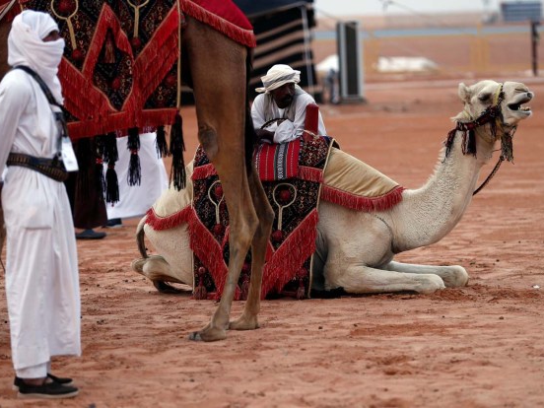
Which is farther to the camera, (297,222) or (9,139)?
(297,222)

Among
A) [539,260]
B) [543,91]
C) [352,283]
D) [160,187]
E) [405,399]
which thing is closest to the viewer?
[405,399]

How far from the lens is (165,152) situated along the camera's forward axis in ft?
44.7

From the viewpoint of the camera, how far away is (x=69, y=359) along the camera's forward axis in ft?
38.3

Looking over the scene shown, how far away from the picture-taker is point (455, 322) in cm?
1273

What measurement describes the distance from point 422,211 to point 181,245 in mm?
1717

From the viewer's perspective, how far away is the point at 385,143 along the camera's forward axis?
38387mm

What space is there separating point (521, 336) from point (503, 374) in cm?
152

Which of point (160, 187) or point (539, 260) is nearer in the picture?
point (539, 260)

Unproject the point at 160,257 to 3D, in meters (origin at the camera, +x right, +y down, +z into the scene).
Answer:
(-0.81, 0.39, 15.45)

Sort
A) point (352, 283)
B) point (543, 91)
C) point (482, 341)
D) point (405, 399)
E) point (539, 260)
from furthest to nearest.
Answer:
point (543, 91) → point (539, 260) → point (352, 283) → point (482, 341) → point (405, 399)

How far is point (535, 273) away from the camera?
633 inches

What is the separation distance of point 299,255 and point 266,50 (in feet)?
121

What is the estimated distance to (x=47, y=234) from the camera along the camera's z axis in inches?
390

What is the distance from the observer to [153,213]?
50.2 feet

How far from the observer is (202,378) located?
34.9 feet

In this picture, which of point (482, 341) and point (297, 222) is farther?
point (297, 222)

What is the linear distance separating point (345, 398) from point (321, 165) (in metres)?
4.99

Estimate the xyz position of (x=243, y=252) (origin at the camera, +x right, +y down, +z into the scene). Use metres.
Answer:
(-0.17, 0.29, 12.85)

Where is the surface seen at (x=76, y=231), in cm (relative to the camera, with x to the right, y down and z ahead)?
(-205, 28, 2225)

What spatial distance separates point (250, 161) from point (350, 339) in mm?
1771

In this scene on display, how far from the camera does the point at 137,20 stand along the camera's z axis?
1293cm

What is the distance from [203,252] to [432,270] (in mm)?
1649
